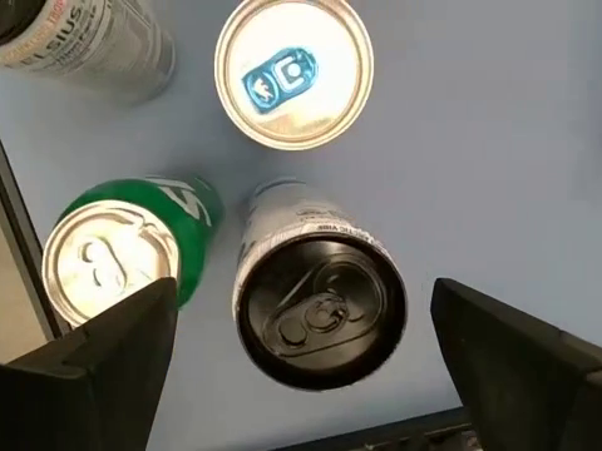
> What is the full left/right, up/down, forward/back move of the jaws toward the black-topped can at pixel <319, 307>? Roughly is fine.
Seen from the gripper's frame, the fingertips reach the black-topped can at pixel <319, 307> by moving 5 mm right, 12 mm down and 14 mm forward.
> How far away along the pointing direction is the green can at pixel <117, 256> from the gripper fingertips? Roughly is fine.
Along the gripper's pointing direction, the green can at pixel <117, 256> lies ahead of the fingertips by 40 mm.
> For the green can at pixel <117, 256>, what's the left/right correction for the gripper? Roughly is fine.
Lining my fingers up with the green can at pixel <117, 256> takes a sideways move of 66 mm left.
